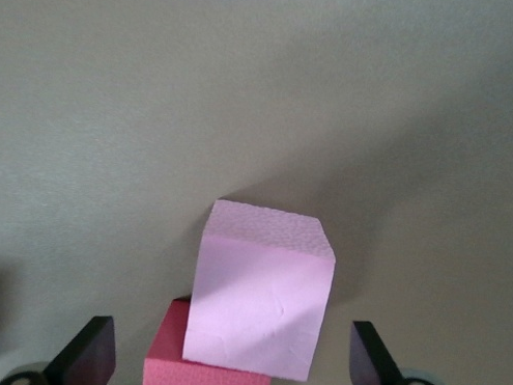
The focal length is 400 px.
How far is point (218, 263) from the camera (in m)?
0.17
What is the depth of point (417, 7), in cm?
20.8
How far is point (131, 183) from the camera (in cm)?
23.0
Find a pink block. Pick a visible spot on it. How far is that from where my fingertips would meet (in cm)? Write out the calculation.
Where the fingertips would meet: pixel (233, 340), depth ~ 16.4 cm
Pink block: pixel (267, 260), depth ~ 17.3 cm
Ahead = object depth - fingertip depth = 17.3 - 16.4 = 0.9 cm
Right of the fingertips ~ 1.4 cm
Down from the fingertips ~ -3.1 cm
Total distance = sqrt(ahead**2 + right**2 + down**2) = sqrt(0.9**2 + 1.4**2 + (-3.1)**2) = 3.5 cm
